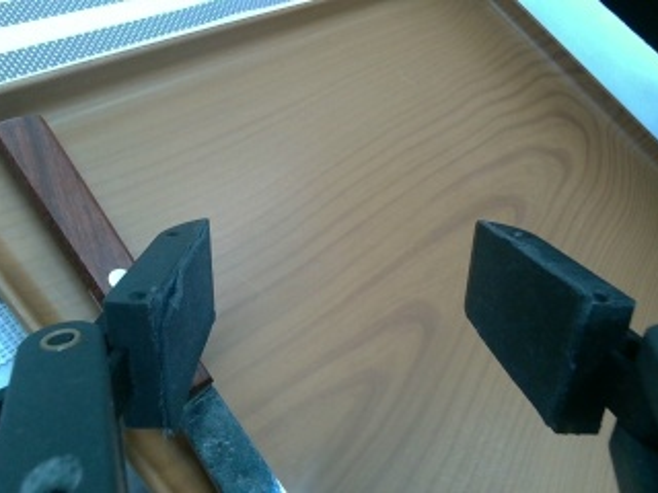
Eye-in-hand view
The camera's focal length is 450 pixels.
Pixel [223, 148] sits 16.8 cm from the camera.
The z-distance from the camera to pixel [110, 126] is 15.0 cm.
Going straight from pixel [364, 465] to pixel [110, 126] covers 14.0 cm.
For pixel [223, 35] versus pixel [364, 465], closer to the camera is pixel [364, 465].
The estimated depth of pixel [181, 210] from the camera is 14.9 cm.
